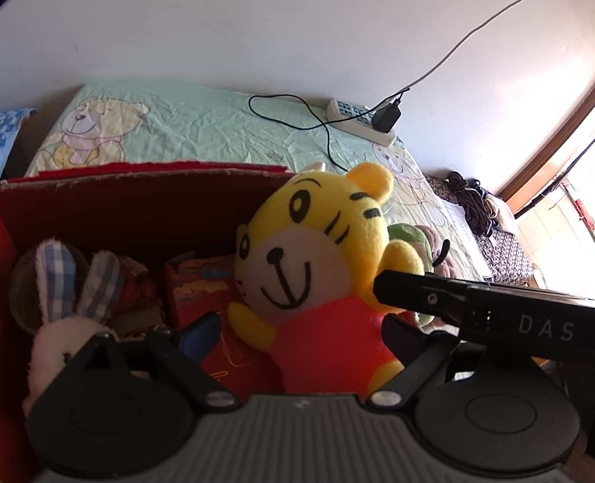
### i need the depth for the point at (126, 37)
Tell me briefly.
Seen from the camera, the point at (126, 37) lies at a depth of 344 millimetres.

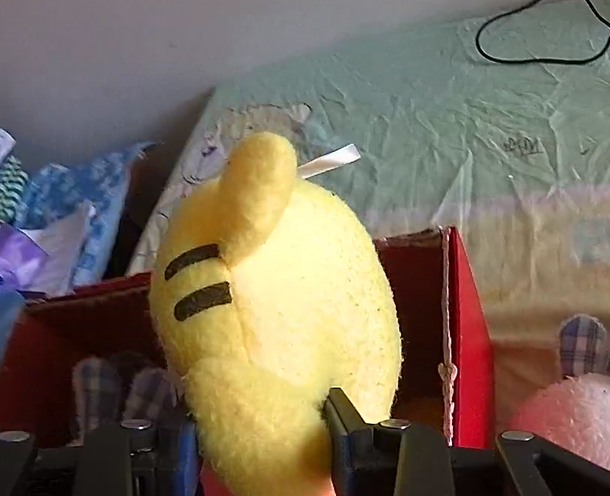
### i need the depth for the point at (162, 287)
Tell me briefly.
Seen from the camera, the point at (162, 287) lies at a depth of 130 millimetres.

